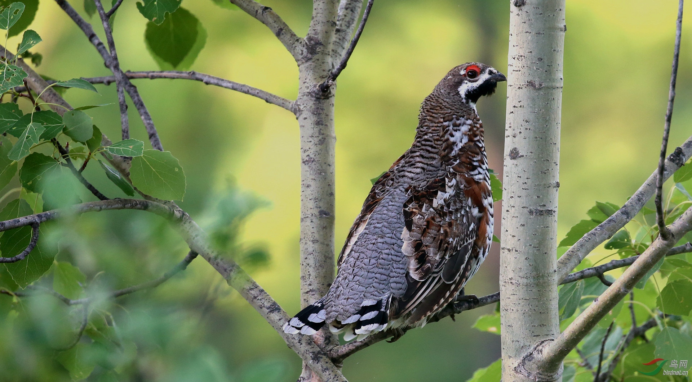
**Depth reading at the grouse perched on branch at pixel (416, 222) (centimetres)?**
approx. 70.1 centimetres

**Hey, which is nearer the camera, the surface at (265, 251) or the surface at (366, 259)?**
the surface at (265, 251)

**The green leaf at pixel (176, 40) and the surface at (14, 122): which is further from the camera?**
the green leaf at pixel (176, 40)

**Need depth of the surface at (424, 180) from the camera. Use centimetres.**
approx. 73.9 centimetres

